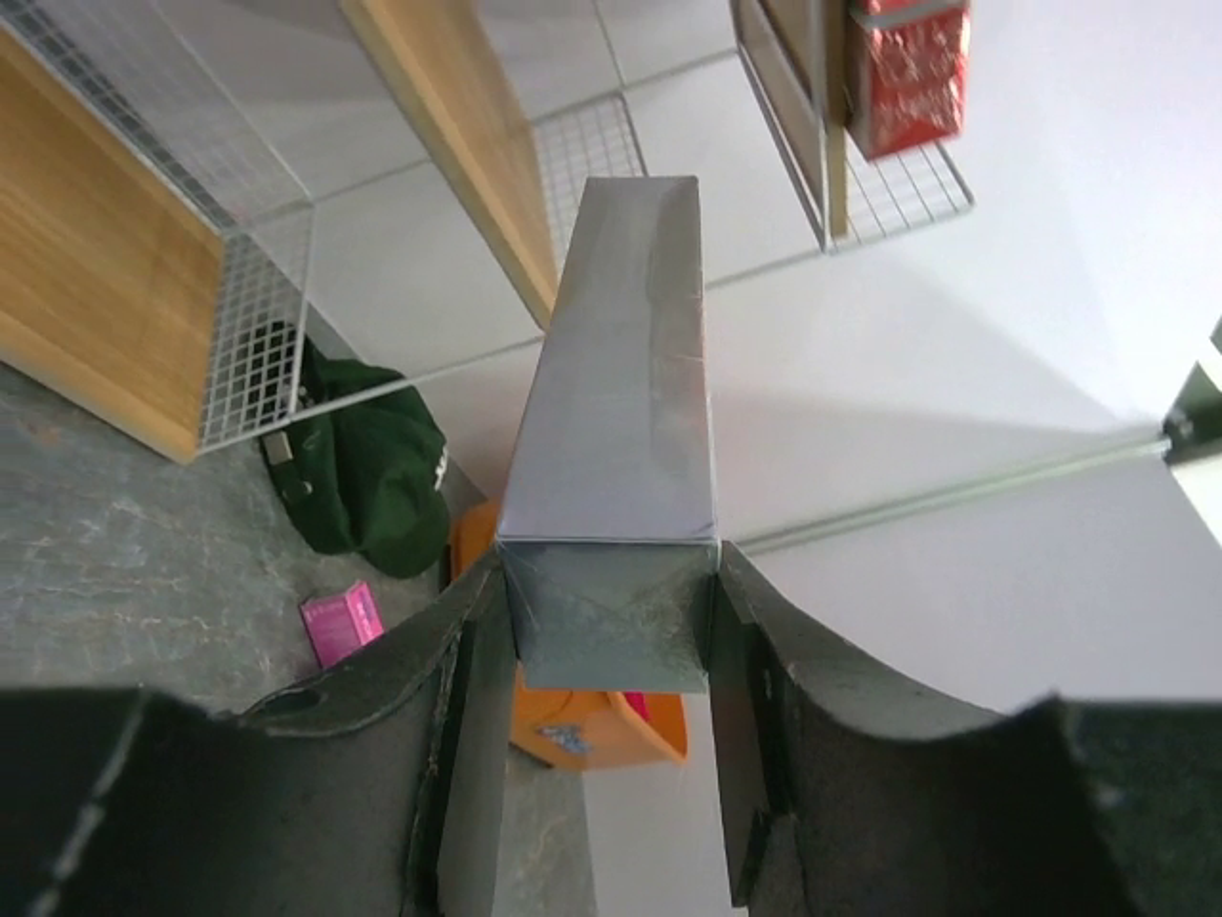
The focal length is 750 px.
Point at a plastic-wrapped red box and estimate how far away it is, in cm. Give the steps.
Location: (905, 42)
Edges: (848, 80), (965, 80)
Apparent size = 965 − 848 = 117 px
True size ≈ 4.5 cm
Distance from the camera = focal length × true size ÷ apparent size = 750 × 4.5 ÷ 117 = 28.8 cm
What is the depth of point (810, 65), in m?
0.317
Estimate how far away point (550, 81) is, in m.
0.541
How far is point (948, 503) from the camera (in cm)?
113.9
